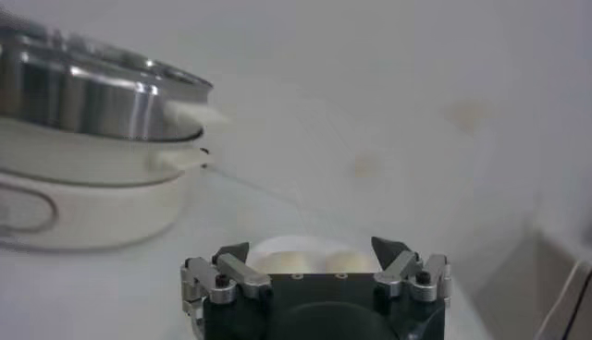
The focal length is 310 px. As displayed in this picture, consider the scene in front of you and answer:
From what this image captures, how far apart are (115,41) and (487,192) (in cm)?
89.8

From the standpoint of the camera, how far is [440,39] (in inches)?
23.26

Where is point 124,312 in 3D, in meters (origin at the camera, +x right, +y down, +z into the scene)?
(-0.167, 0.131, 0.289)

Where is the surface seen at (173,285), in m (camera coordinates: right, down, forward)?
(-0.143, 0.125, 0.346)

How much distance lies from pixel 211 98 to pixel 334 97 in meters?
0.280

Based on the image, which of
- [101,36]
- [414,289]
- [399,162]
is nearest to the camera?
[414,289]

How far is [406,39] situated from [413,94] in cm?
10.9

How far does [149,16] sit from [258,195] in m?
0.486

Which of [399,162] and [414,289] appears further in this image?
[399,162]

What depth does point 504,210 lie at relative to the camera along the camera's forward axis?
624 mm

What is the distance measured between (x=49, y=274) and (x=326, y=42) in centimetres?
58.6

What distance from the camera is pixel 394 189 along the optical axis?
2.158 feet

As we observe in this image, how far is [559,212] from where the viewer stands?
0.607m

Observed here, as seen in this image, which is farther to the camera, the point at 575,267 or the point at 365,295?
the point at 575,267

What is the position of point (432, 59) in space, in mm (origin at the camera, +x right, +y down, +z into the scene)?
(265, -230, 599)

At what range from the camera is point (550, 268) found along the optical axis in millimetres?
630

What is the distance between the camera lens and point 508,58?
1.887 feet

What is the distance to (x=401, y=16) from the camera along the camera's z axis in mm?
597

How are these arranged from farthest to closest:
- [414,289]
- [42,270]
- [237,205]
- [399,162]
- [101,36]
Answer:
[101,36], [399,162], [237,205], [42,270], [414,289]

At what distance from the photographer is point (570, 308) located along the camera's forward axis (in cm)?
62.7

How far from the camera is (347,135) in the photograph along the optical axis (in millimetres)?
655

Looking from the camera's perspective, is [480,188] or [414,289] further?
[480,188]

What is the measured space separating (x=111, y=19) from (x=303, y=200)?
24.64 inches
